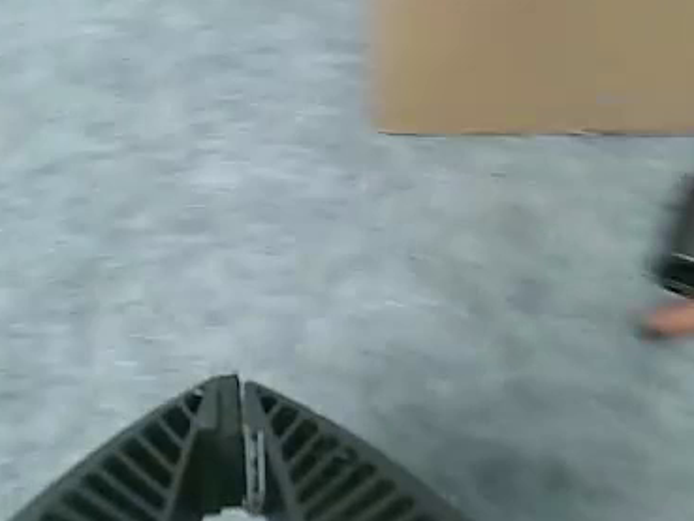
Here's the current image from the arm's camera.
- Give the 3D distance separating the spot at (655, 457) and the spot at (198, 281).
A) 0.133 meters
B) 0.210 meters
C) 0.054 meters
D) 0.085 meters
- A) 0.133 meters
- which is nearer, the spot at (578, 17) or the spot at (143, 81)
A) the spot at (143, 81)
B) the spot at (578, 17)
- B) the spot at (578, 17)
- How far is the spot at (57, 506) located from the spot at (531, 506)?
A) 0.047 meters
B) 0.102 meters
C) 0.070 meters
D) 0.150 meters
- D) 0.150 meters
- The spot at (661, 53) is how far from the camera?
A) 0.250 meters
B) 0.850 meters
C) 0.461 meters
D) 0.136 meters
- A) 0.250 meters
- Which is nearer to the camera, would you say: the spot at (655, 457) or the spot at (57, 506)?
A) the spot at (655, 457)
B) the spot at (57, 506)
- B) the spot at (57, 506)
- So how far away from us is the spot at (531, 506) in this picture?
A) 0.220 meters
B) 0.122 meters
- A) 0.220 meters
